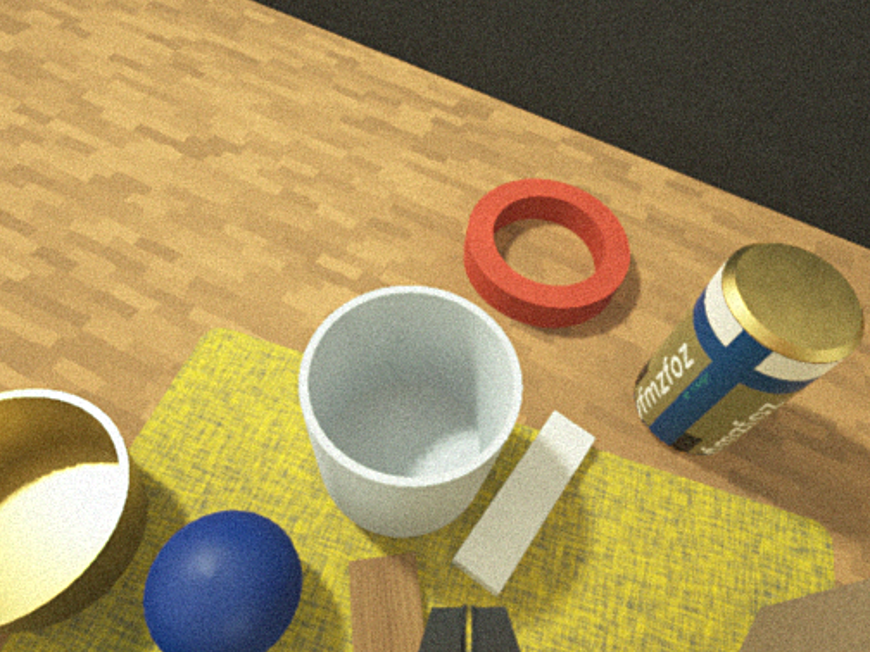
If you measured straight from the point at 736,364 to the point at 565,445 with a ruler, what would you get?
0.104 metres

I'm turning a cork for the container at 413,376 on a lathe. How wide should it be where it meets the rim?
0.088 metres

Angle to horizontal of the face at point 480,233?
0°

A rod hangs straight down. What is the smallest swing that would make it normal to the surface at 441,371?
88°

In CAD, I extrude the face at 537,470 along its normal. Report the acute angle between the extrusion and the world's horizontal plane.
90°

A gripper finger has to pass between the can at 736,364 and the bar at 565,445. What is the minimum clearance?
0.036 metres

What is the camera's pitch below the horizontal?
58°

